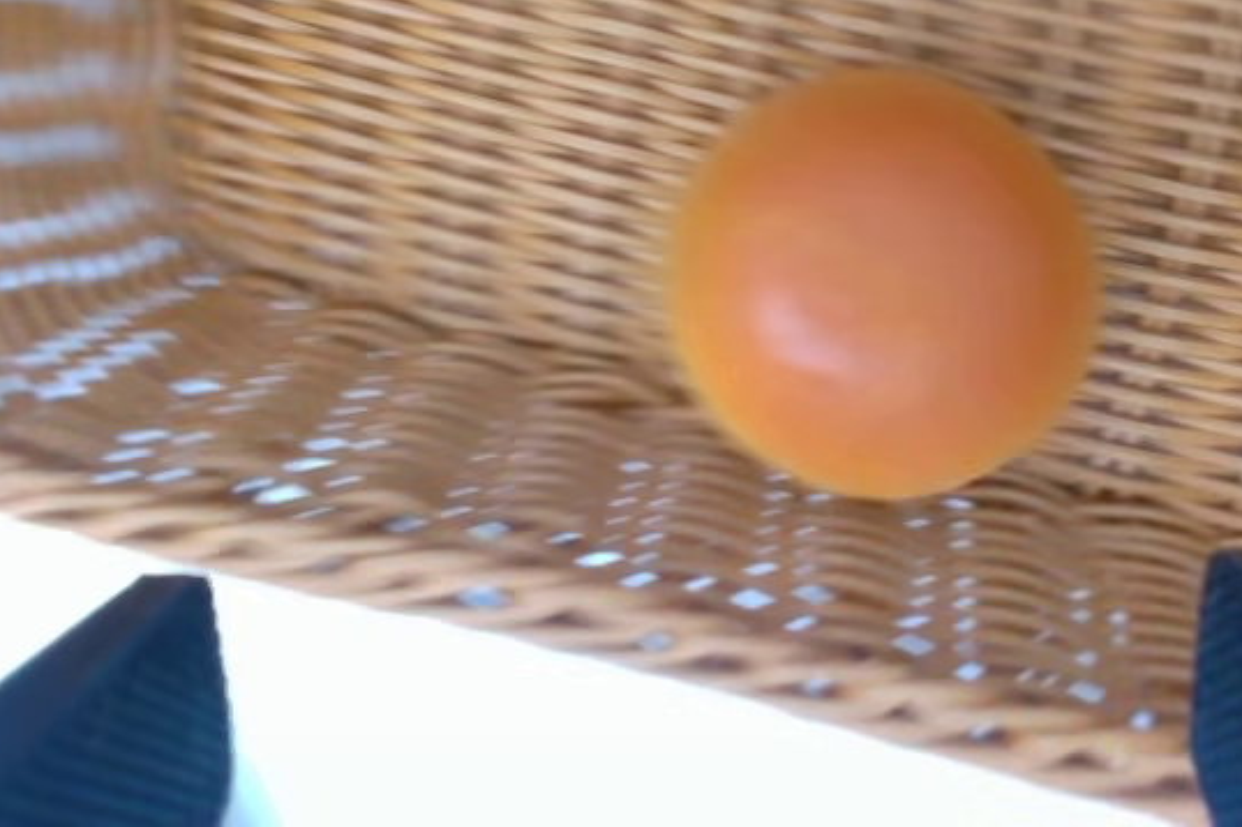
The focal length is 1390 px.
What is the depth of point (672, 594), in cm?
22.1
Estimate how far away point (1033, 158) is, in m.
0.225
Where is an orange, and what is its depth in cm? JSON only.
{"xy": [885, 266], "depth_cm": 21.5}
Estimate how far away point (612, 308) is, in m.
0.272
